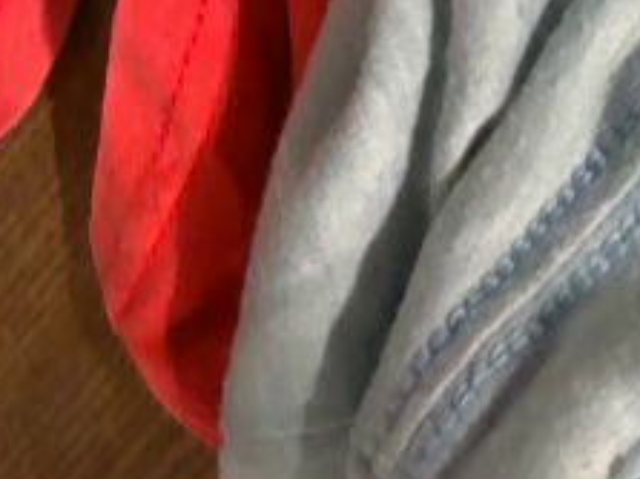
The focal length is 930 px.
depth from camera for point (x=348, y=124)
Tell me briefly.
0.101 meters.
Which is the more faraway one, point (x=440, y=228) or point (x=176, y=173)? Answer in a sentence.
Point (x=176, y=173) is further away.
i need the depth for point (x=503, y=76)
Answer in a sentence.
Its depth is about 0.098 meters.
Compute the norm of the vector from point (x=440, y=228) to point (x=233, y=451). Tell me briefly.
~0.039 meters
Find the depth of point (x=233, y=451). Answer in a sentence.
The depth is 0.115 meters.
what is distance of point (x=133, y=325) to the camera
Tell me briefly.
0.130 meters, roughly.
